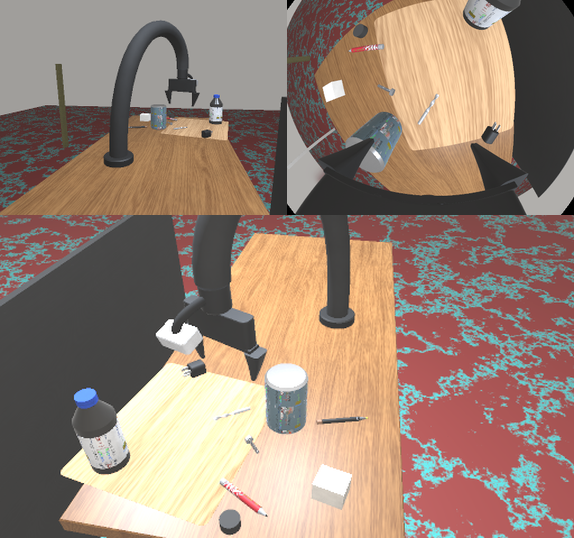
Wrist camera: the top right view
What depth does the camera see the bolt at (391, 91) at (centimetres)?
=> The camera is 18.9 centimetres from the bolt at (391, 91).
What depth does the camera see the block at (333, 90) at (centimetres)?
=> The camera is 17.2 centimetres from the block at (333, 90).
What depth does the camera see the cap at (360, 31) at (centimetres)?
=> The camera is 14.5 centimetres from the cap at (360, 31).
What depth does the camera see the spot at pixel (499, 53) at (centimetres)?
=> The camera is 16.6 centimetres from the spot at pixel (499, 53).
